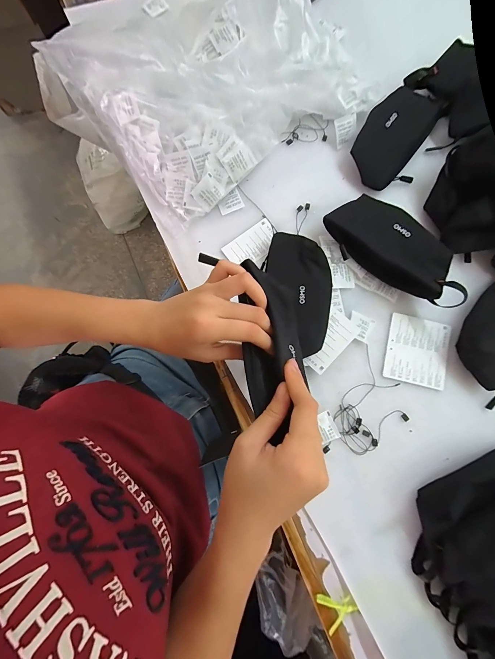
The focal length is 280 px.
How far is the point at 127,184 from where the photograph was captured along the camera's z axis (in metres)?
1.079

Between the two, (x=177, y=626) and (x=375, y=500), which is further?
(x=375, y=500)

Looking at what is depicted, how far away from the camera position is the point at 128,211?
3.820ft

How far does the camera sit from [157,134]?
1.351 ft

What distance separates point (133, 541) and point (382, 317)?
0.409 metres

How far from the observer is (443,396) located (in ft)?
1.333

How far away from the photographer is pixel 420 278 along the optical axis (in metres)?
0.396

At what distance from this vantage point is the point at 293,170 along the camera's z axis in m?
0.471

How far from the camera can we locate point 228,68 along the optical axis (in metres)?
0.372

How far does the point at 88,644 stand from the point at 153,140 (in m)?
0.538

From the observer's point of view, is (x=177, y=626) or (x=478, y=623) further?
(x=478, y=623)

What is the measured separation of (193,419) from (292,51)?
0.635 m

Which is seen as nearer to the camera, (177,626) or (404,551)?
(177,626)

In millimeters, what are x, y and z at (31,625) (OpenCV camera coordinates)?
(-127, 174, 162)

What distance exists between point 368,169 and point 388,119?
0.088 metres

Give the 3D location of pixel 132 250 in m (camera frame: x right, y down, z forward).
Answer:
(-0.526, -0.360, 1.268)

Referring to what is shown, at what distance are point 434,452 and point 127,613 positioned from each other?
401 mm

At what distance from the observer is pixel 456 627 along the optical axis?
1.104 feet

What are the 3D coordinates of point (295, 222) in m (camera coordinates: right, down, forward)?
(0.079, -0.175, 0.454)

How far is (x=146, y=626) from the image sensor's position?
0.643 feet

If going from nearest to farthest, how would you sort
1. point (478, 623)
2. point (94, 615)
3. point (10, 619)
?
1. point (10, 619)
2. point (94, 615)
3. point (478, 623)

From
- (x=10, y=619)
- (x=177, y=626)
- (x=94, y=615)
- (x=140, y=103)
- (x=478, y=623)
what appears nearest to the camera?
(x=10, y=619)

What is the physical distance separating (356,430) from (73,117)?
1.107 m
